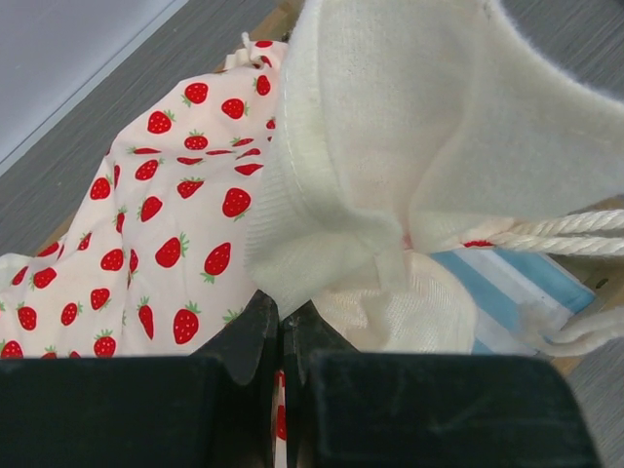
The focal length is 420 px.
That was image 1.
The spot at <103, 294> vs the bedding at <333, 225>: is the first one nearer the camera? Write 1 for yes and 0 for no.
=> 0
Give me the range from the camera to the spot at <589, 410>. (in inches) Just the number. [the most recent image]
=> 15.0
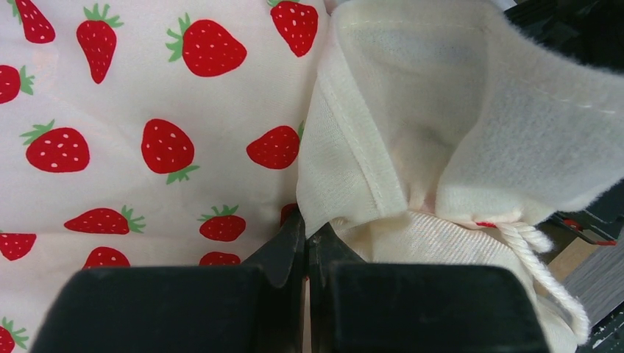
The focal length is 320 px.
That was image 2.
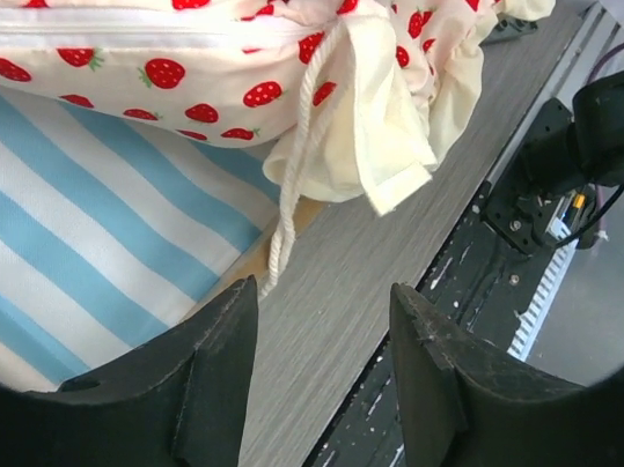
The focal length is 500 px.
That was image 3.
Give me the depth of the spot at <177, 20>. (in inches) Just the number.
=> 7.8
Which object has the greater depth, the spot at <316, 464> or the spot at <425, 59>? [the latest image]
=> spot at <316, 464>
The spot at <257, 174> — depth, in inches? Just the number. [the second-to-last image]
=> 5.0
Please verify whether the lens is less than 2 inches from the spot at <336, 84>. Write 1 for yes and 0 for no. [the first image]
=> 0
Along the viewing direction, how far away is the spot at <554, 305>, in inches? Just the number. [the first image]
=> 12.4
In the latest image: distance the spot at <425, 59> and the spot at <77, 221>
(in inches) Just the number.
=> 8.8
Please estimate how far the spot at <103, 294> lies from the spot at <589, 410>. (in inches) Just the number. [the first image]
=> 16.4
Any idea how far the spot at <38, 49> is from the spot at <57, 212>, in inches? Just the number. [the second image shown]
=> 2.5
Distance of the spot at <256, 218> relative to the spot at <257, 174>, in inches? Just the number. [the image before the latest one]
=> 0.8
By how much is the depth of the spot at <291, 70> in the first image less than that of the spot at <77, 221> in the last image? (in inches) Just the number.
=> 7.1
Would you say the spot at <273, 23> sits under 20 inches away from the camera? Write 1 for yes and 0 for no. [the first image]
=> 1
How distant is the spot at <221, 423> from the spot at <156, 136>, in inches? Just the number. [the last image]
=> 9.8
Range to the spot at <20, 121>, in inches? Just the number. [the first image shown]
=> 20.7
